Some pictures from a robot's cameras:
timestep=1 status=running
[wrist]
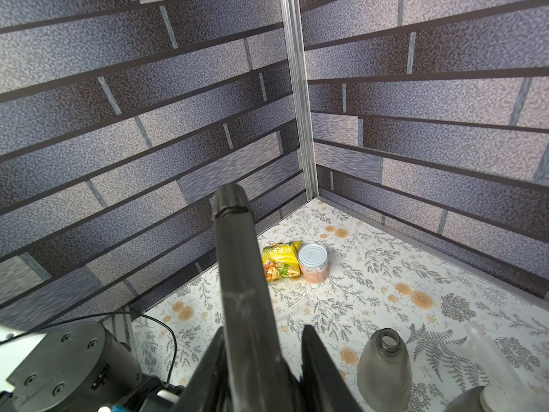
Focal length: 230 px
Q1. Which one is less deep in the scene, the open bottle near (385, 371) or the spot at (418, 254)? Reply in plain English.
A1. Out of the open bottle near (385, 371) and the spot at (418, 254), closest to the camera is the open bottle near (385, 371).

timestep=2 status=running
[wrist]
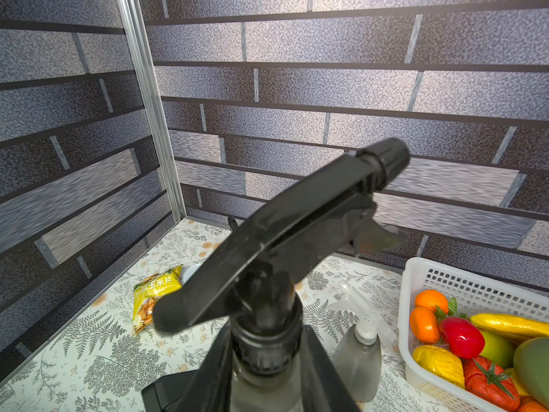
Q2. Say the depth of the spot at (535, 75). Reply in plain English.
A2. From the lens, the spot at (535, 75) is about 43.7cm away.

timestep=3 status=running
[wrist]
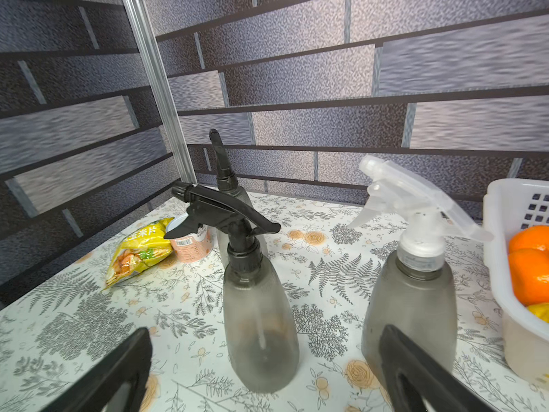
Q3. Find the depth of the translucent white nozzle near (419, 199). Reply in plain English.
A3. From where the picture was taken, the translucent white nozzle near (419, 199) is about 17.1cm away.

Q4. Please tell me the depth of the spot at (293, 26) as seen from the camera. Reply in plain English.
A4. The distance between the camera and the spot at (293, 26) comes out to 46.8cm.

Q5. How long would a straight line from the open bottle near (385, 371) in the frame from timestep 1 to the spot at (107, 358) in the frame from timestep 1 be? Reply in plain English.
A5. As the crow flies, the open bottle near (385, 371) in the frame from timestep 1 to the spot at (107, 358) in the frame from timestep 1 is 34.6cm.

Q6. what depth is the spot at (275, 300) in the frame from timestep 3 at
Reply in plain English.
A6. The z-distance from the camera to the spot at (275, 300) in the frame from timestep 3 is 21.7cm.

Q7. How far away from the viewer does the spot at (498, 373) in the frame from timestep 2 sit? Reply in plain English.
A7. The picture puts the spot at (498, 373) in the frame from timestep 2 at a depth of 39.7cm.

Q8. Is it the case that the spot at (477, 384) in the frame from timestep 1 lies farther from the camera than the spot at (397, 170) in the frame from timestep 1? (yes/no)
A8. No.

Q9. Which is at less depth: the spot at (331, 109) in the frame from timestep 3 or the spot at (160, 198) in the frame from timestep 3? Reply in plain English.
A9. Between the spot at (331, 109) in the frame from timestep 3 and the spot at (160, 198) in the frame from timestep 3, the one more in the foreground is the spot at (331, 109) in the frame from timestep 3.

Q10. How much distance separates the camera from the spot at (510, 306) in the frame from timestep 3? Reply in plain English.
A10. The spot at (510, 306) in the frame from timestep 3 is at a depth of 19.5cm.

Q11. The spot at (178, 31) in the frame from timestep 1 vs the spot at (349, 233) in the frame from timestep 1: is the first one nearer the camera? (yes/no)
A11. Yes.

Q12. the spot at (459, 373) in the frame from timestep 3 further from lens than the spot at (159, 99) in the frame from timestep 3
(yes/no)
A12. No.

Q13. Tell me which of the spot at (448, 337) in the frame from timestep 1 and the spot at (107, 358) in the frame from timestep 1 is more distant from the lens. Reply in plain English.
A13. Of the spot at (448, 337) in the frame from timestep 1 and the spot at (107, 358) in the frame from timestep 1, the one with the larger depth is the spot at (448, 337) in the frame from timestep 1.

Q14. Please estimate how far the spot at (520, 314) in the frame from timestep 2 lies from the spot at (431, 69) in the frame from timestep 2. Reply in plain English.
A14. A straight line from the spot at (520, 314) in the frame from timestep 2 to the spot at (431, 69) in the frame from timestep 2 would be 49.6cm long.

